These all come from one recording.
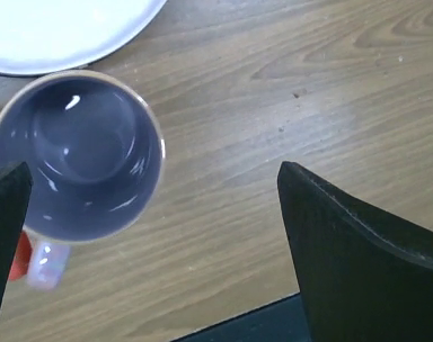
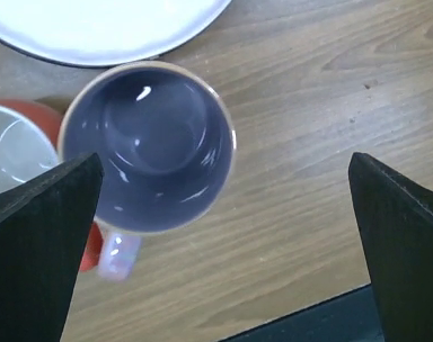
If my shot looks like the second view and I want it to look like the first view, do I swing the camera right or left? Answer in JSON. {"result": "right"}
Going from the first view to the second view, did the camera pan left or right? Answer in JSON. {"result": "left"}
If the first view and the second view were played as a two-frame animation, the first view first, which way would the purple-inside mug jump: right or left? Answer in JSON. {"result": "right"}
